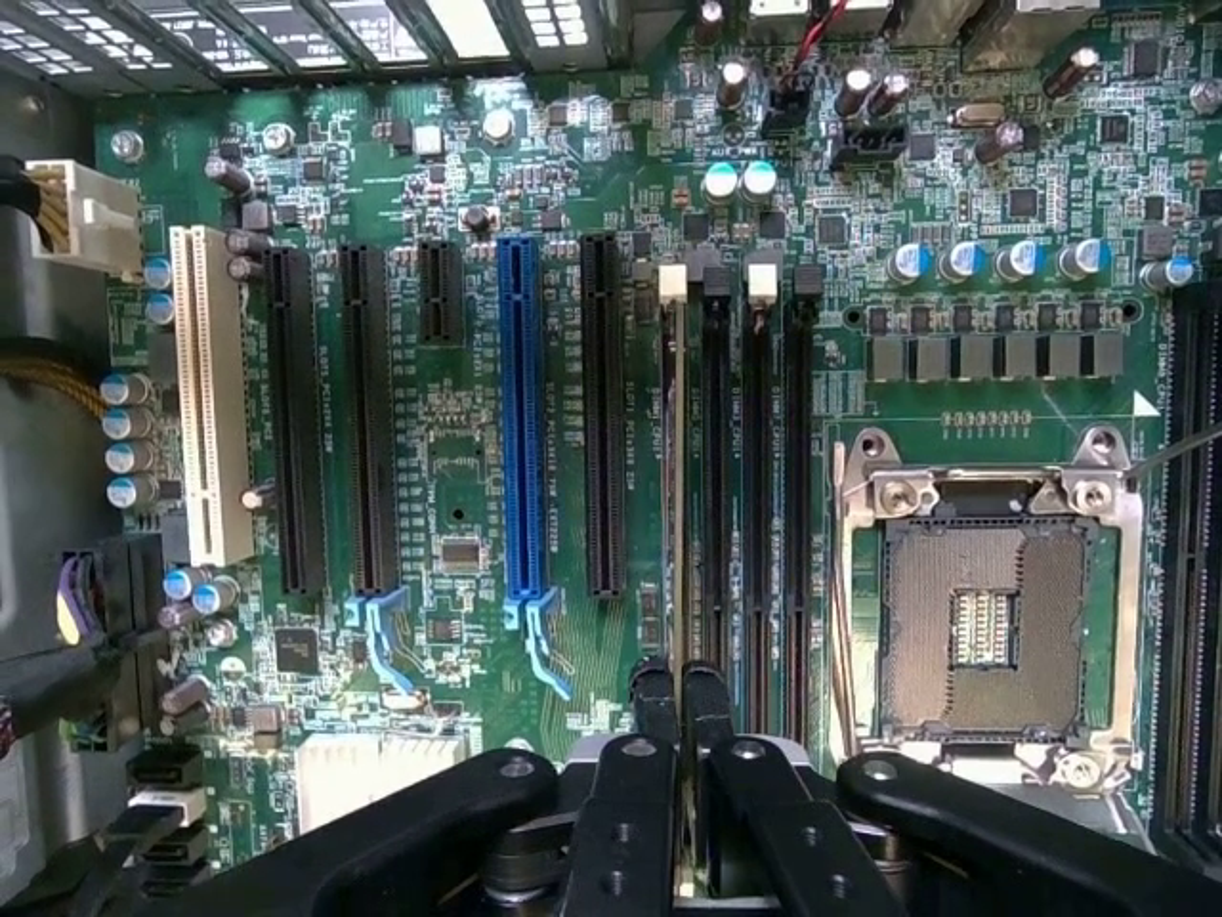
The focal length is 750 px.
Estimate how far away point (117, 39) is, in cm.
17.0
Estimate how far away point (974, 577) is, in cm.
18.9
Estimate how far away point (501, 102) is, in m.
0.19
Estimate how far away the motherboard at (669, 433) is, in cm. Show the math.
Actual size ≈ 27.4 cm
Opposite edges: (115, 448), (1200, 419)
Size in pixels = √((1200 - 115)² + (448 - 419)²) = 1085 px
Distance from the camera = focal length · actual size / size in pixels = 750 · 27.4 / 1085 = 18.9 cm
